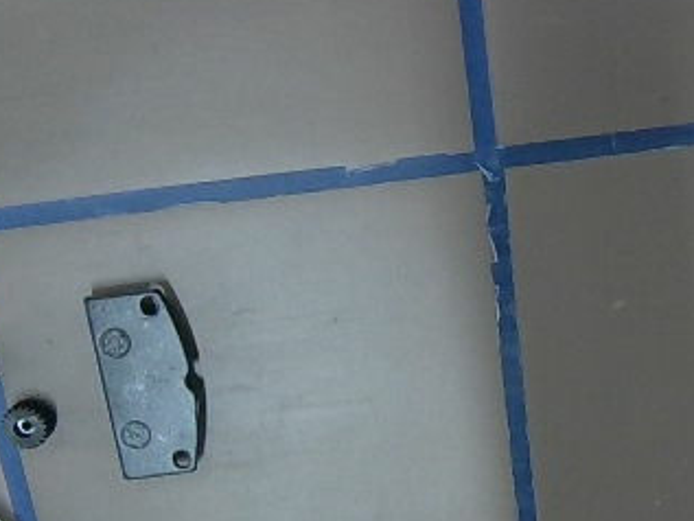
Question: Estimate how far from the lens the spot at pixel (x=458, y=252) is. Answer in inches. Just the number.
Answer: 18.1

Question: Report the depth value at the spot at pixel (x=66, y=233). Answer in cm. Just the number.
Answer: 47.1

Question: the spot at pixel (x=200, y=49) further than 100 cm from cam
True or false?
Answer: false

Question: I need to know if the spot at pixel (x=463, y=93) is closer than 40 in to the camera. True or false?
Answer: true

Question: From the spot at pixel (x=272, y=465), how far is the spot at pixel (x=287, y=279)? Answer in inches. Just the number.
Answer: 3.7

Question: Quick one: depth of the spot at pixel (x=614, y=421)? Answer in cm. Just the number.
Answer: 47.1

